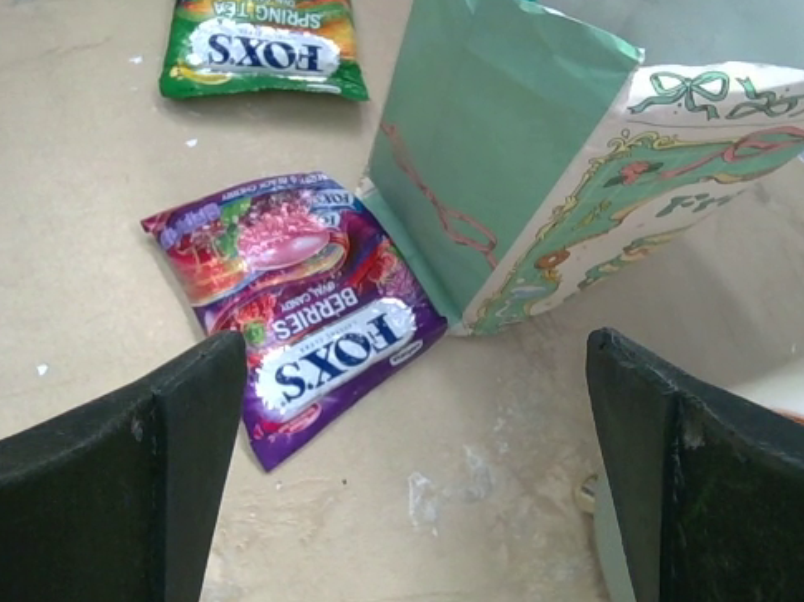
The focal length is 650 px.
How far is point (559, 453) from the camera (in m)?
0.418
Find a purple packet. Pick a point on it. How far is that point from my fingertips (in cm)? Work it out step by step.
Where the fingertips would meet: pixel (415, 341), depth ≈ 15.0 cm
Purple packet: pixel (282, 262), depth ≈ 37.4 cm
Forward = object depth - fingertip depth = 37.4 - 15.0 = 22.4 cm
Right of the fingertips ≈ -7.8 cm
Down from the fingertips ≈ -2.1 cm
Straight-line distance = √(forward² + right² + down²) = √(22.4² + (-7.8)² + (-2.1)²) = 23.8 cm
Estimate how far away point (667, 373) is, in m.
0.113
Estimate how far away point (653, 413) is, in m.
0.108
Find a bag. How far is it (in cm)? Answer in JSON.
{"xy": [725, 14], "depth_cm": 36.6}
